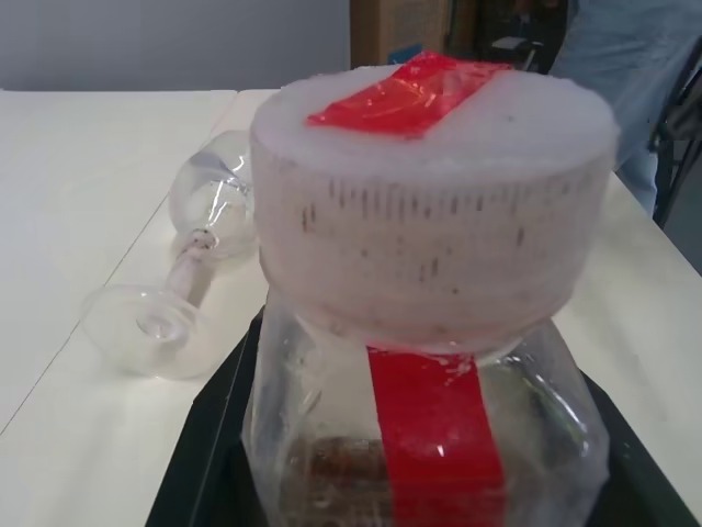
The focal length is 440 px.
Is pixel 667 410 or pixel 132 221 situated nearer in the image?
pixel 667 410

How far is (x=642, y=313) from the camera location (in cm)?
27.6

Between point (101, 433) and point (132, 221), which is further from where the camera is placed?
point (132, 221)

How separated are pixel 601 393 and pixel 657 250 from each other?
0.333 meters

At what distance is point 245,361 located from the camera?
73 millimetres

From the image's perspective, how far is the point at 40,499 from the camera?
18.8 centimetres

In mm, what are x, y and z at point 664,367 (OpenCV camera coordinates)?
(179, 57, 244)

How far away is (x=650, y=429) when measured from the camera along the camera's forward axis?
216 millimetres

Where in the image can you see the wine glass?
(197, 240)

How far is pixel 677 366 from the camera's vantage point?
0.245 m

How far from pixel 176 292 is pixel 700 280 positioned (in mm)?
349

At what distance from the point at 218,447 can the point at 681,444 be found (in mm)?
244

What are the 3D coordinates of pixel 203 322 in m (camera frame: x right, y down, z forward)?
(-0.081, 0.031, 0.239)

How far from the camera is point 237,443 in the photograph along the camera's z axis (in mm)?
62

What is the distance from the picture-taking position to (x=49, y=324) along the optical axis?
0.871 feet

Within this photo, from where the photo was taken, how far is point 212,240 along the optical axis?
279mm

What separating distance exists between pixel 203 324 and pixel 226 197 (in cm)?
9.1

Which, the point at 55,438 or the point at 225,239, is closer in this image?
the point at 55,438
